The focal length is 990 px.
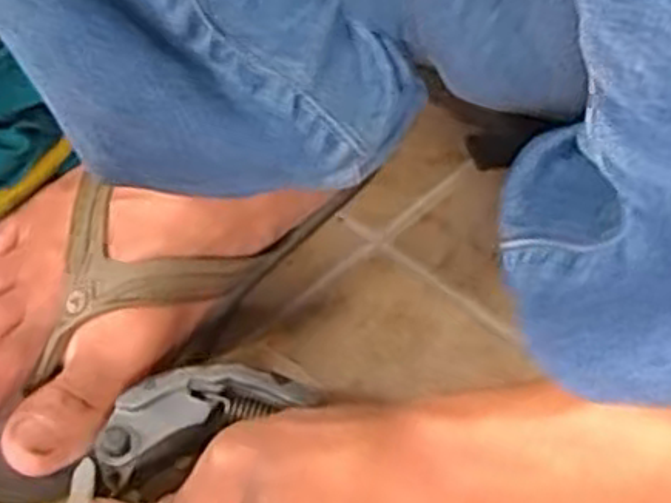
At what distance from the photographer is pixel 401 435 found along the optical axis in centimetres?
29.4

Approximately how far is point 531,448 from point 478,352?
0.472 feet

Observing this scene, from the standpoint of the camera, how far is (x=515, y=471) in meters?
0.28

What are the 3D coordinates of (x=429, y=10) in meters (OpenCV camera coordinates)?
(0.031, -0.082, 0.347)

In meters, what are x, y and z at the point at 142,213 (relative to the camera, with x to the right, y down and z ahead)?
(-0.077, -0.015, 0.389)

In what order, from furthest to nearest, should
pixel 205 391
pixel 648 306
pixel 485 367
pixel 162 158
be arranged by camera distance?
pixel 485 367
pixel 205 391
pixel 162 158
pixel 648 306

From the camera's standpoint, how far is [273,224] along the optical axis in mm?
408

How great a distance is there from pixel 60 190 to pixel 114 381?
9.6 cm

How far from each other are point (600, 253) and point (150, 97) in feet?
0.42

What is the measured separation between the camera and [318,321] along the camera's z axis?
0.43 meters

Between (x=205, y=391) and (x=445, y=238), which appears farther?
(x=445, y=238)

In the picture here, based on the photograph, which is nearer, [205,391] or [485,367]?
[205,391]

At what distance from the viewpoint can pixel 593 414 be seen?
0.878ft

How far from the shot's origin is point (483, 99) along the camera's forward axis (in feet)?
1.26

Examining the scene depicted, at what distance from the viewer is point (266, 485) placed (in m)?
0.29

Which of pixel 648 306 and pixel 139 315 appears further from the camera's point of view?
pixel 139 315

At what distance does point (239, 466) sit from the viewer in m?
0.30

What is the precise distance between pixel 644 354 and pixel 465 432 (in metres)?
0.11

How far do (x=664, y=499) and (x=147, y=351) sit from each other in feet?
0.62

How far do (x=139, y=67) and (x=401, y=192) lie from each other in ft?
0.74

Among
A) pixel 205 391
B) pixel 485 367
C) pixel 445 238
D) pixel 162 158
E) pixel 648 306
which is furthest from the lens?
pixel 445 238

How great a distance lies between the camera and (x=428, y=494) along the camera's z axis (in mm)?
288

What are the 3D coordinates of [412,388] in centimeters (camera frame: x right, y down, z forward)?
(3.1, 5.6, 41.3)
